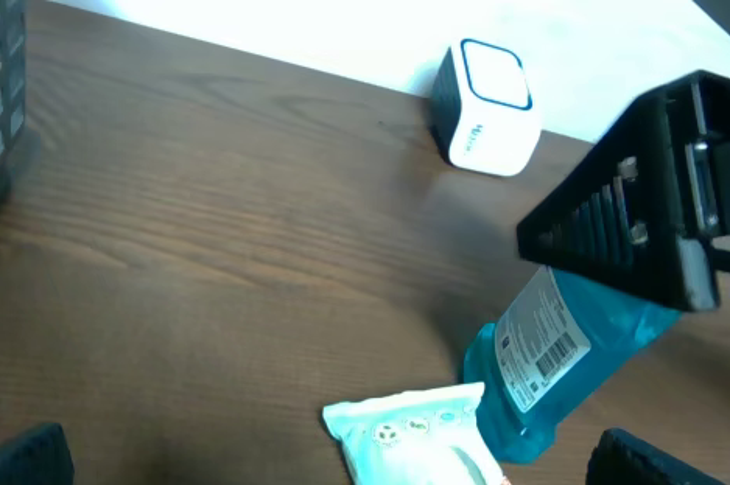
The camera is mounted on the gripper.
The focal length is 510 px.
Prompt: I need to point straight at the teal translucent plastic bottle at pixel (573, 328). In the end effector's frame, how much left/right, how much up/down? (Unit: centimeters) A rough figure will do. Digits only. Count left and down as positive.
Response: -10, 4

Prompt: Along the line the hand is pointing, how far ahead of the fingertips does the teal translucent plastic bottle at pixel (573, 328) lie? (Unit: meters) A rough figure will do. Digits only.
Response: 0.12

